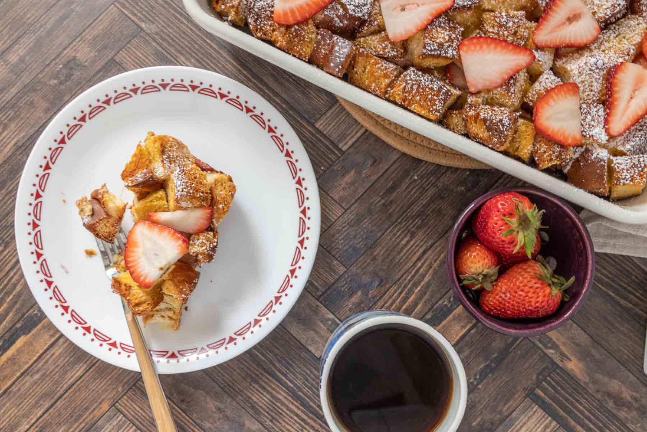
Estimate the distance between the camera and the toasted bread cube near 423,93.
~48.8 centimetres
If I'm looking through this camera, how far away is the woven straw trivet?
~54.5 centimetres
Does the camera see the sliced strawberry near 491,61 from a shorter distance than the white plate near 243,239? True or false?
true
